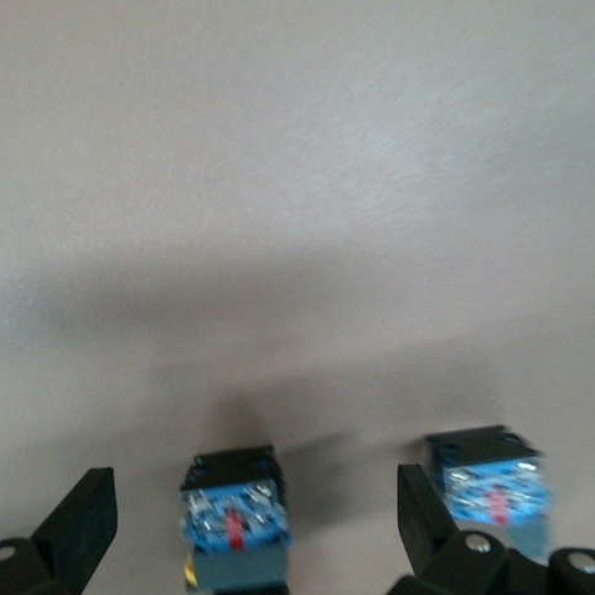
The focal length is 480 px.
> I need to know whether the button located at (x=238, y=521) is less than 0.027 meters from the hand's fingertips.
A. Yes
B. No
A.
